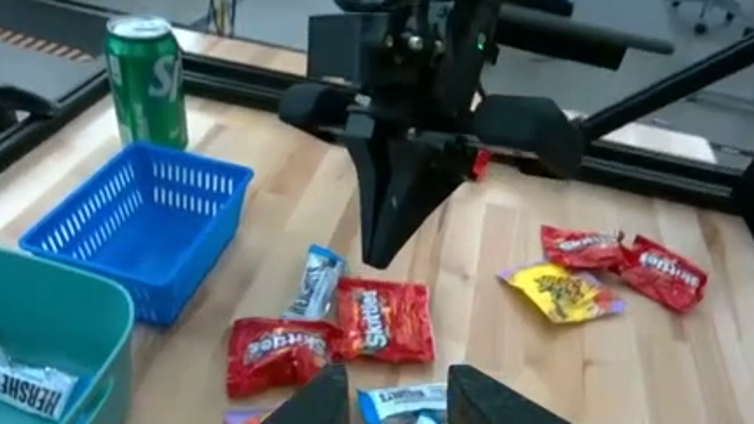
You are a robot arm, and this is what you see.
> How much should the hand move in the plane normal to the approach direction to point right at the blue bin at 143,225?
Shift 18.6 centimeters to the left and 5.7 centimeters down.
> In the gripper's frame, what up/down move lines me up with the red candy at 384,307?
It's 10.4 centimeters down in the gripper's frame.
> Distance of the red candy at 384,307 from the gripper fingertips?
32.0 centimeters away.
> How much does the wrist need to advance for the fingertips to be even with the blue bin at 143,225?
Roughly 37.3 centimeters.
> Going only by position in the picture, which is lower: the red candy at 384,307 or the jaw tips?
In the picture, the jaw tips appear lower than the red candy at 384,307.
